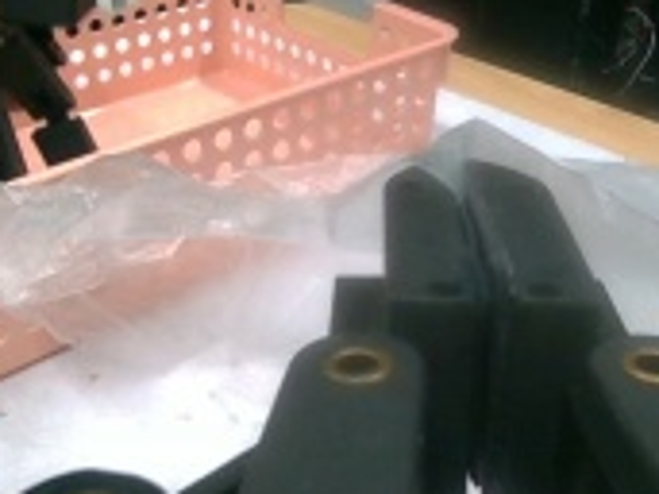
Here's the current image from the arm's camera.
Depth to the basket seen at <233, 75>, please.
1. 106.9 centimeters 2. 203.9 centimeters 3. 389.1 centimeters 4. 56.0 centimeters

4. 56.0 centimeters

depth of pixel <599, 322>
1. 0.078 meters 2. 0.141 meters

1. 0.078 meters

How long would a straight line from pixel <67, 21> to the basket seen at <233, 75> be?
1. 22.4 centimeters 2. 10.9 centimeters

1. 22.4 centimeters

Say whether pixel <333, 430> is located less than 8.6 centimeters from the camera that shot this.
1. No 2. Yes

2. Yes

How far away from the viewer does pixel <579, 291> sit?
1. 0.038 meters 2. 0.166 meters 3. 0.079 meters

3. 0.079 meters

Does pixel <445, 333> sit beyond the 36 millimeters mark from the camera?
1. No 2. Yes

2. Yes

